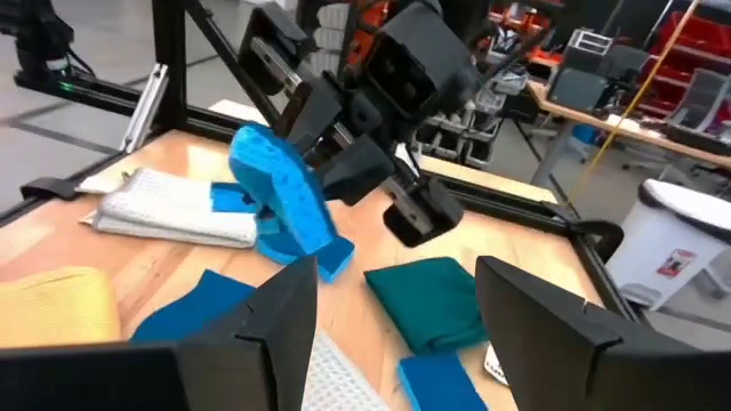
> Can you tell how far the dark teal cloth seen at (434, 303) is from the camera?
That's 407mm.
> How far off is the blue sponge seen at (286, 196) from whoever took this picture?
155mm from the camera.
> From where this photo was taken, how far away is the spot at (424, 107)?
It's about 220mm away.
